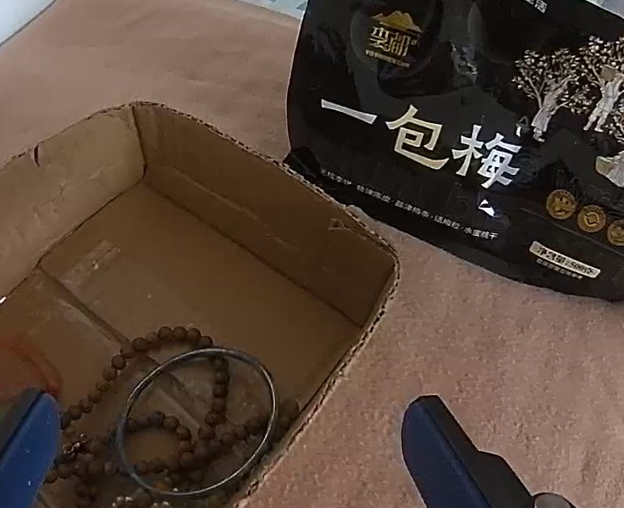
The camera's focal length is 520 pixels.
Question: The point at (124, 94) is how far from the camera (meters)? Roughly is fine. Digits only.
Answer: 0.34

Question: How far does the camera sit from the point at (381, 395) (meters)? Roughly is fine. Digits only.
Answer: 0.24

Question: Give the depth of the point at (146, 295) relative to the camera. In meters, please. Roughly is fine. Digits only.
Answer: 0.25

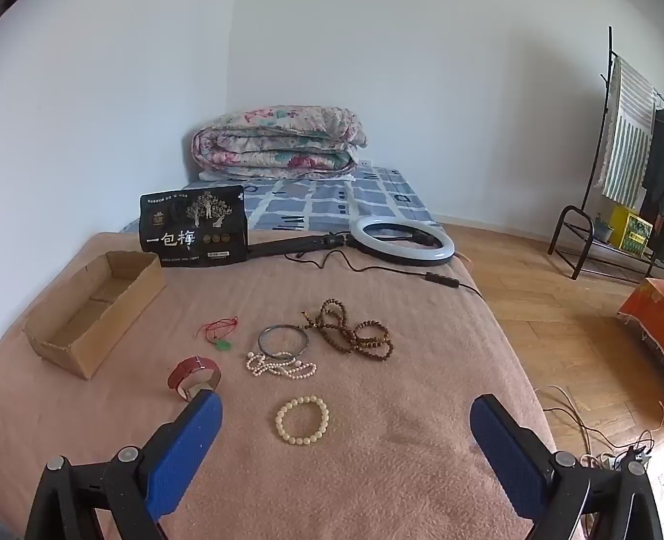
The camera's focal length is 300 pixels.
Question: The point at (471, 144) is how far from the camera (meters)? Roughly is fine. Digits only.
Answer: 1.56

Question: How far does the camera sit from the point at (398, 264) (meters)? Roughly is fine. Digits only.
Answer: 0.61

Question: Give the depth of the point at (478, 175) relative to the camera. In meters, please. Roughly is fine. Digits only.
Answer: 1.65

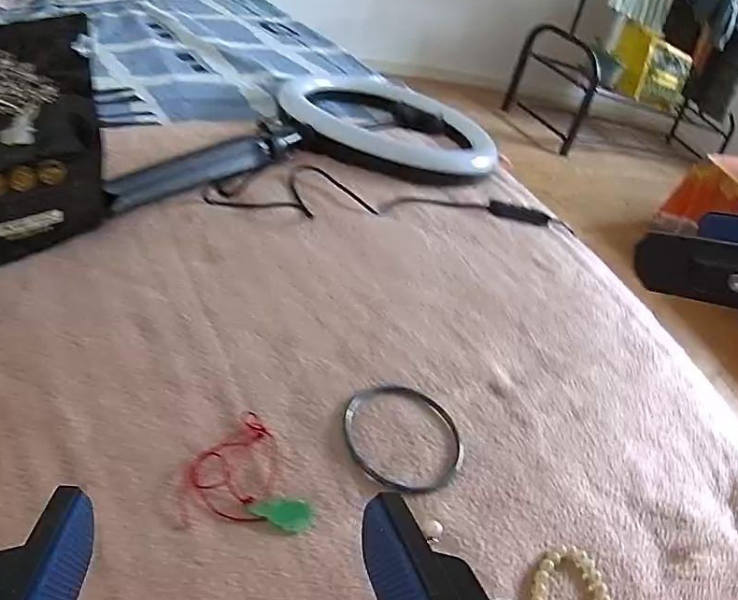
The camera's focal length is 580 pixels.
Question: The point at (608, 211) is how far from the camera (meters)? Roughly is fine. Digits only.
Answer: 1.61

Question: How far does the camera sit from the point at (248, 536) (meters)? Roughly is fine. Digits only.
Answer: 0.24

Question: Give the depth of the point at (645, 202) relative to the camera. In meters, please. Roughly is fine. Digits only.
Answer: 1.83

